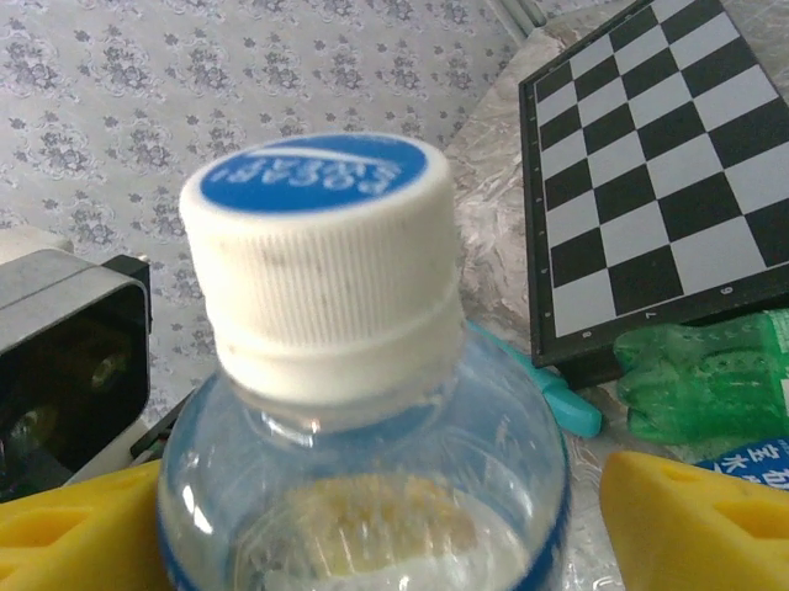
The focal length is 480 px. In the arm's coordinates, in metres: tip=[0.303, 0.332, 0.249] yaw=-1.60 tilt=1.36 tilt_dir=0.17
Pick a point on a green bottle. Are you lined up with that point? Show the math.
Green bottle: pixel (697, 384)
Spot straight below the gripper: below the picture
Gap right in the picture ~ 0.039 m
Gap up in the picture ~ 0.090 m
Picture right, in the arm's axes = (cos(yaw), sin(yaw)) = (cos(-1.60), sin(-1.60)) = (-0.029, -1.000)
Picture up, in the arm's axes = (-sin(yaw), cos(yaw)) = (1.000, -0.029)
Move = gap right * picture right + gap up * picture up = 0.039 * (-0.029, -1.000) + 0.090 * (1.000, -0.029) = (0.089, -0.042) m
New position = tip + move = (0.303, 0.332) + (0.089, -0.042) = (0.392, 0.290) m
Length of the move = sqrt(0.089**2 + (-0.042)**2) = 0.098 m
Lined up (within 0.02 m)? 0.098 >= 0.02, so no
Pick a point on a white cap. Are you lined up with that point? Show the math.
White cap: pixel (308, 280)
Spot straight below the gripper: below the picture
Gap right in the picture ~ 0.025 m
Gap up in the picture ~ 0.001 m
Picture right, in the arm's axes = (cos(yaw), sin(yaw)) = (cos(-1.60), sin(-1.60)) = (-0.029, -1.000)
Picture up, in the arm's axes = (-sin(yaw), cos(yaw)) = (1.000, -0.029)
Move = gap right * picture right + gap up * picture up = 0.025 * (-0.029, -1.000) + 0.001 * (1.000, -0.029) = (0.000, -0.025) m
New position = tip + move = (0.303, 0.332) + (0.000, -0.025) = (0.303, 0.307) m
Length of the move = sqrt(0.000**2 + (-0.025)**2) = 0.025 m
Lined up (within 0.02 m)? 0.025 >= 0.02, so no
